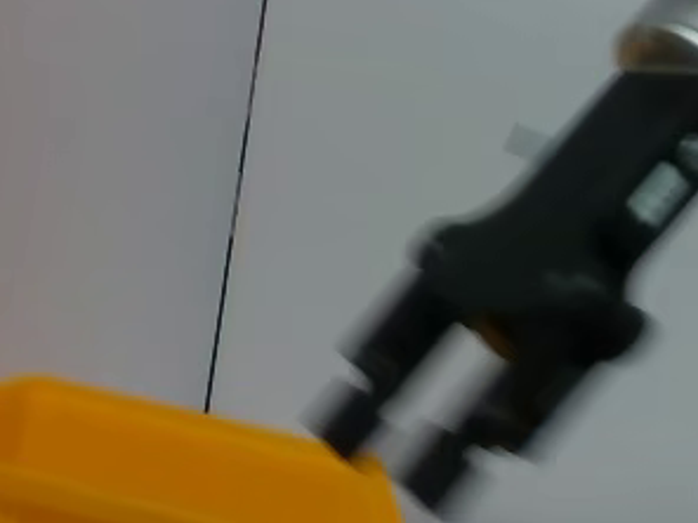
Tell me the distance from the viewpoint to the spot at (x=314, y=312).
96.9 cm

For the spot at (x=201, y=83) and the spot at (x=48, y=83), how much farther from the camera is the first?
15.1 cm

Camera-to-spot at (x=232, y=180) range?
96.6 cm

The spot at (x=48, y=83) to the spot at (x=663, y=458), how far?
44.6 cm

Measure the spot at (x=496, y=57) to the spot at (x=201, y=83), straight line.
18.9 cm

